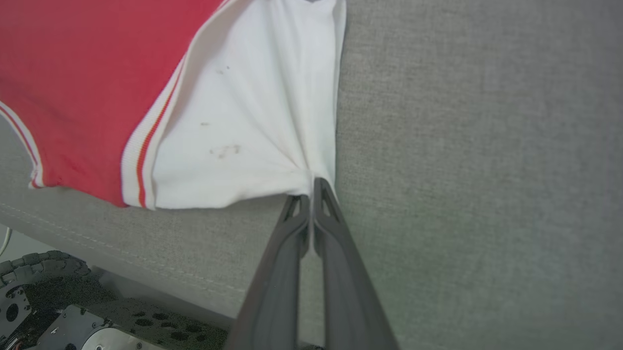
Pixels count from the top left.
[request] What's the range from the camera to the point at (356, 53), in mm? A rough figure will do.
[reply] around 134 mm
[request] For this image, determine the depth of the point at (146, 15). Give it in mm. A rough figure will do.
[reply] around 156 mm
[request] what is distance of the point at (434, 53) to the camera
Give it in mm. A rough figure will do.
[reply] around 129 mm
[request] Work out how far the point at (366, 35) is from the camera's viewpoint. Give it in mm. A rough figure will do.
[reply] around 135 mm
[request] Which lies at the greater depth: the point at (101, 31) or the point at (430, 109)?
[reply] the point at (101, 31)
[request] Depth reading at the point at (163, 47), in mm? A rough figure will do.
[reply] around 151 mm
[request] How much is the distance from the point at (434, 53) to the point at (101, 31), in mm? A rough figure will do.
[reply] around 221 mm
[request] what's the real distance the point at (163, 47) to the point at (356, 53)
Give it in mm. A rough figure will do.
[reply] around 122 mm
